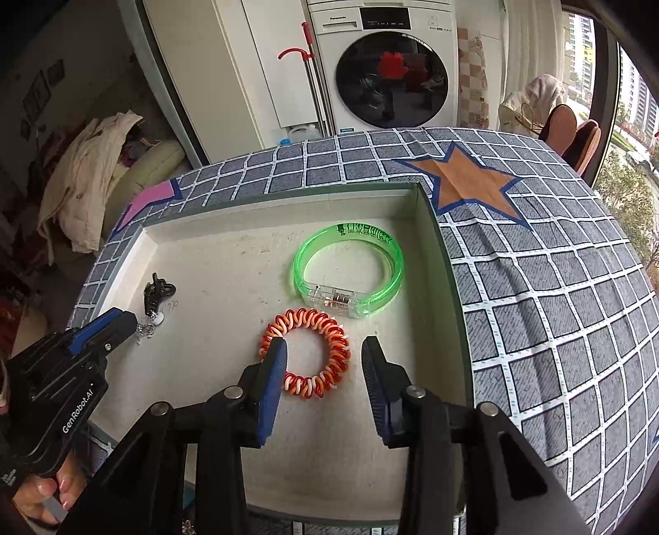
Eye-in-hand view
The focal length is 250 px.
the orange star at pixel x=466, y=181 camera depth: 22.1 cm
the black hair clip at pixel x=157, y=294 depth (from camera): 18.7 cm
the shallow white tray at pixel x=437, y=255 depth from viewpoint: 14.5 cm
